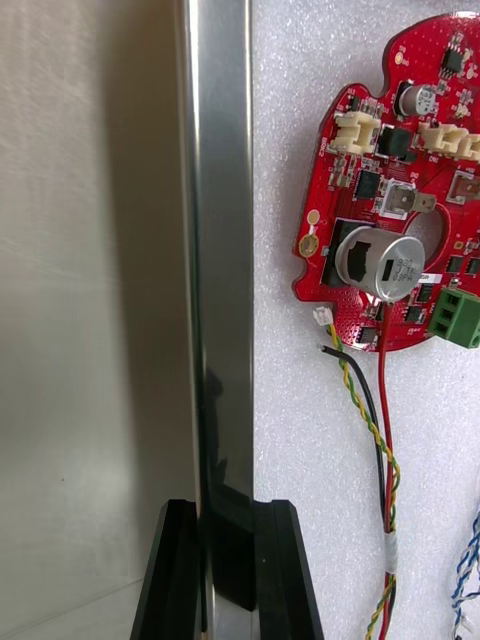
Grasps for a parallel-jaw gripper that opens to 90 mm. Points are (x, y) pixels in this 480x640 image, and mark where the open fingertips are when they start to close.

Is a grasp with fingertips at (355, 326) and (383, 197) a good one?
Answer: Yes

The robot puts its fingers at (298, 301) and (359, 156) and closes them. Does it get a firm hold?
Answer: No

